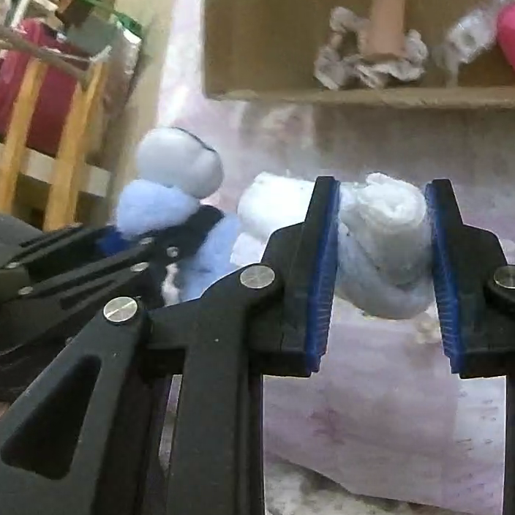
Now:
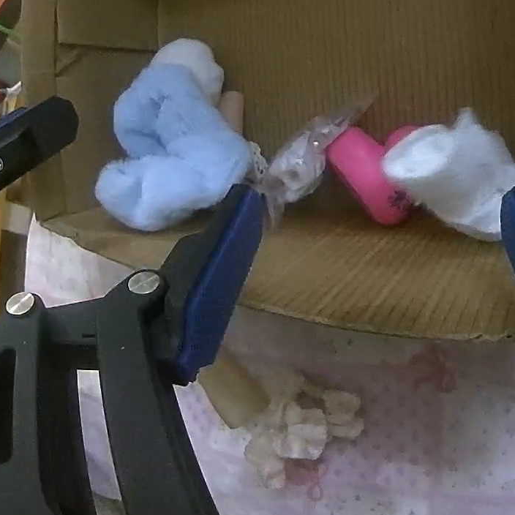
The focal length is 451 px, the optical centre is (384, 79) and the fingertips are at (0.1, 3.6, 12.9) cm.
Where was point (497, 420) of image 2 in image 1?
out of view
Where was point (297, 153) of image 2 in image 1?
[471, 24]
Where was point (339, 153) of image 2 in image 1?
[511, 18]
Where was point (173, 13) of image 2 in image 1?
out of view
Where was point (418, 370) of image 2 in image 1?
out of view
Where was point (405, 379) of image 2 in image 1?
out of view
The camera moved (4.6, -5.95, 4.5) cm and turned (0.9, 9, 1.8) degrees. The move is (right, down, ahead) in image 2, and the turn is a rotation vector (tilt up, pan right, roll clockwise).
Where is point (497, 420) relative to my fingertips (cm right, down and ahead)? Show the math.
Same point in image 1: out of view, so can't triangulate
Depth by eye ≈ 14.2 cm
Right of the camera ≈ 4.7 cm
Down from the camera ≈ 14.0 cm
From the fingertips = (right, down, depth) − fingertips = (4.7, 14.0, 14.2) − (0.1, 3.6, 12.9) = (4.6, 10.4, 1.3) cm
Between the fingers? no
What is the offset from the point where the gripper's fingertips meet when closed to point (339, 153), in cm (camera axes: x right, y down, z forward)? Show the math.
Same point in image 1: (511, 18)
Lens distortion: small
Without the rotation = (511, 18) rotated by (-0.9, -9, -1.8) degrees = (435, 24)
Shift in y = 24 − 153 = -129 px
Pixels from centre = 24 − 79 = -55 px
Depth = (focal length × move down − pixels from centre × move ahead) ÷ shift = (451 × (-5.95) − (-55) × 4.5) ÷ (-129) = (-2683.45 − (-247.5)) ÷ (-129) = -2435.95 ÷ (-129) = 18.9 cm
Right of the camera = (x − centre x) × depth ÷ focal length = (339 − 384) × 18.9 ÷ 451 = -1.9 cm
Down from the camera = (y − centre y) × depth ÷ focal length = (153 − 79) × 18.9 ÷ 451 = 3.1 cm
From the fingertips = (right, down, depth) − fingertips = (-1.9, 3.1, 18.9) − (0.1, 3.6, 12.9) = (-2.0, -0.5, 6.0) cm
Between the fingers? no
